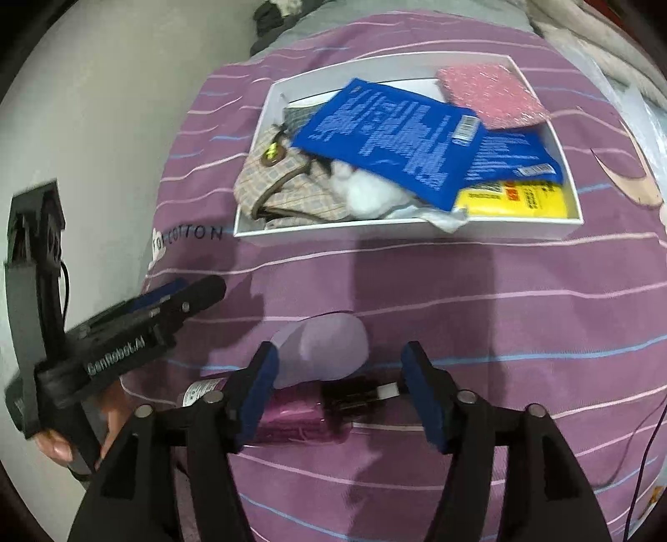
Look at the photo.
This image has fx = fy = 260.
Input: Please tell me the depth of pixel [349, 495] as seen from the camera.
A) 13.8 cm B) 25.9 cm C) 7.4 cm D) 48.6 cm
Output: A) 13.8 cm
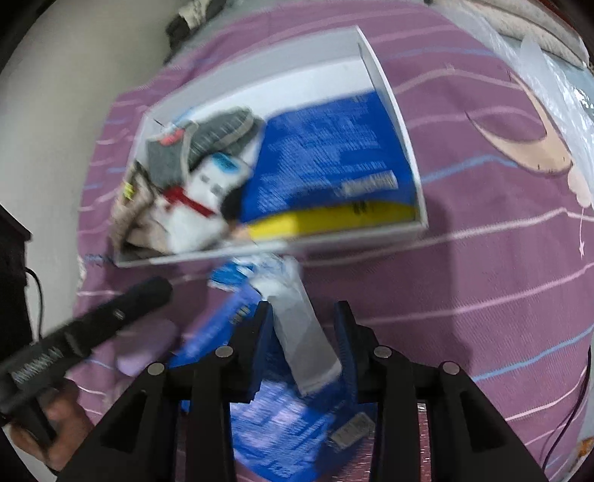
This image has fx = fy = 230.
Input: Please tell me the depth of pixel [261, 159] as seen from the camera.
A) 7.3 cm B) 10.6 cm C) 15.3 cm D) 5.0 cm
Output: C) 15.3 cm
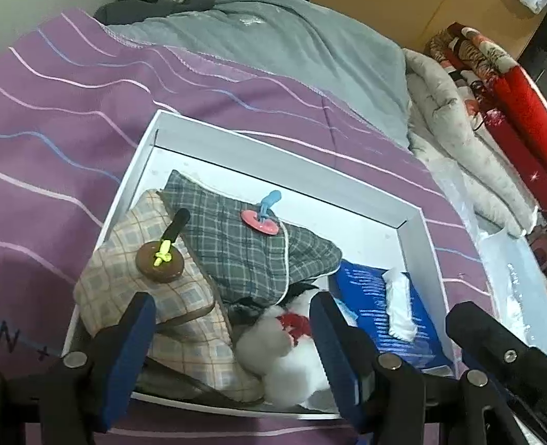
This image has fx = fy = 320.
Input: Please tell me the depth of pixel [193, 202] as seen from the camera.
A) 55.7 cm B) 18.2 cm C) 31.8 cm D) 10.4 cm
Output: B) 18.2 cm
